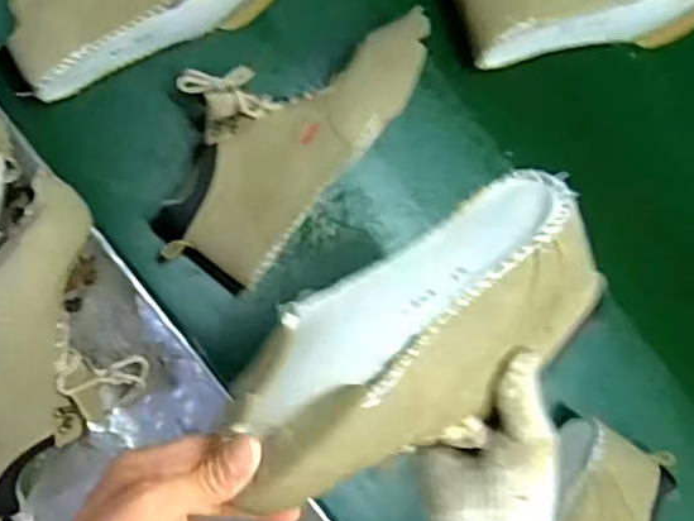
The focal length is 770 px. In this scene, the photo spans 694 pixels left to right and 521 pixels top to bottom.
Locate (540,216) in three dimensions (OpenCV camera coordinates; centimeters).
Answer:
(11.4, -2.6, 47.7)

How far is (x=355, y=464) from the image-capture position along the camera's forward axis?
1.415 ft

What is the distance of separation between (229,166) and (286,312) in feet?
0.735

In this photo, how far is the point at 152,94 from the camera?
28.68 inches

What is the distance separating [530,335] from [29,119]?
485 millimetres

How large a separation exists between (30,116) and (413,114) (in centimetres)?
37.5

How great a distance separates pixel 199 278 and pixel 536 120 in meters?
0.399

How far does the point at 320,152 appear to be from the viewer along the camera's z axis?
0.685 metres

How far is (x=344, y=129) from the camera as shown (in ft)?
2.260

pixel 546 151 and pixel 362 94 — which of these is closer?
pixel 362 94

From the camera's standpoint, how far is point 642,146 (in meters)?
1.236

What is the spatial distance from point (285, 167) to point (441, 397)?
29.7cm

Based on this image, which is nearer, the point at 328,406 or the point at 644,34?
the point at 328,406

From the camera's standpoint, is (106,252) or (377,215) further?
(377,215)

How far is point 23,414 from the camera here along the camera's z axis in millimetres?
598

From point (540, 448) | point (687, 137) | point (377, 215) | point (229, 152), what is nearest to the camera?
point (540, 448)

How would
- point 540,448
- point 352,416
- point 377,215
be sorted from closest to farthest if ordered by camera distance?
point 352,416 → point 540,448 → point 377,215

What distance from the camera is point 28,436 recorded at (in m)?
0.606

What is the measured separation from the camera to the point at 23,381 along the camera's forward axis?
592 millimetres

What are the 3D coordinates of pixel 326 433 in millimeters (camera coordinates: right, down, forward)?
(-12, 95, 418)

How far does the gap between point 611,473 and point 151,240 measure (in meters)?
0.486

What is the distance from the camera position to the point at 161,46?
0.715 metres

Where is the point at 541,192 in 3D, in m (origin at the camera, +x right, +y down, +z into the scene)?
(0.117, -0.041, 0.489)
